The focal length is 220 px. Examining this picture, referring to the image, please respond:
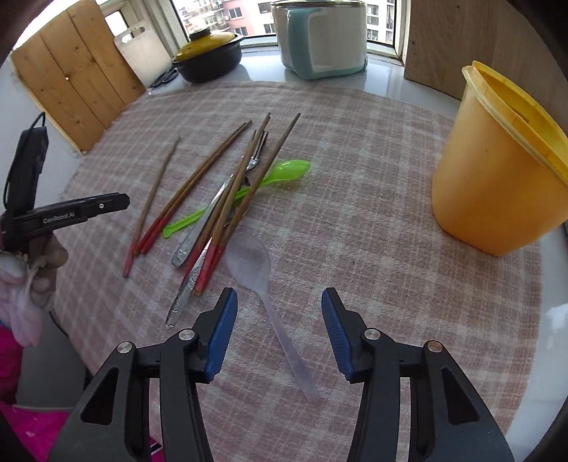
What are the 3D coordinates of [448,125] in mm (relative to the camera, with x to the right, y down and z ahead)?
(252, -166, 222)

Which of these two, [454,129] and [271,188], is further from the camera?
[271,188]

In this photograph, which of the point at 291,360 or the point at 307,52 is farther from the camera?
the point at 307,52

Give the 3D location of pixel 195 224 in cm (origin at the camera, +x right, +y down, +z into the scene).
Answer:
(-8.5, -1.2, 21.0)

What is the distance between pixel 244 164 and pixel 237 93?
0.659 feet

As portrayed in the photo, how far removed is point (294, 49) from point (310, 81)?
7.8 cm

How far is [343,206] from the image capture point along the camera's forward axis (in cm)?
19.8

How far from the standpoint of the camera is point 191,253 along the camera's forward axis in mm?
201

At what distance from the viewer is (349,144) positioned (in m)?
0.228

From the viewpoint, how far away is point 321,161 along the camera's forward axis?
0.224 m

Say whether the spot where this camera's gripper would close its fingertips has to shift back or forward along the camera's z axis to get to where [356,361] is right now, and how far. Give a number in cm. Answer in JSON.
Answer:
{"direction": "back", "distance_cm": 6.3}

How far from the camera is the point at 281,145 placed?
9.23 inches

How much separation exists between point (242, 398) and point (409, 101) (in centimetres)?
44.2

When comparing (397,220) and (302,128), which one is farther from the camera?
(302,128)

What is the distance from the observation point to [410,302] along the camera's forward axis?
0.152 m

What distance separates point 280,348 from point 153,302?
0.448ft

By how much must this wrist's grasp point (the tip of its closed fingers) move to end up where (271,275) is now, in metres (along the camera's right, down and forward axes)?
(-0.008, -0.003, 0.054)

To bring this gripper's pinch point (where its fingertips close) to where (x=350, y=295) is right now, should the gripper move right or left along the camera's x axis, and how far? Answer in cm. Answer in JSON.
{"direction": "right", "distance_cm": 5.6}

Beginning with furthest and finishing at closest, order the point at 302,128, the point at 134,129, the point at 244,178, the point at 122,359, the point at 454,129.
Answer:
1. the point at 134,129
2. the point at 302,128
3. the point at 244,178
4. the point at 454,129
5. the point at 122,359

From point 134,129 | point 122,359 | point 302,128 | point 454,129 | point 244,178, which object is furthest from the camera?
point 134,129

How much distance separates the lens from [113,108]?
15.56 inches

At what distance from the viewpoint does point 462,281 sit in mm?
147

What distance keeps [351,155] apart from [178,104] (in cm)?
35.5

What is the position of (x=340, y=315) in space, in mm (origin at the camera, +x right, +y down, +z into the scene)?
(26, 34, 89)

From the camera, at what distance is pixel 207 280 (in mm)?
184

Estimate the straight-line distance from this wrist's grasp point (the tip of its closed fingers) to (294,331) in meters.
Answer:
0.051

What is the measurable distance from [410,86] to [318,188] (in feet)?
1.024
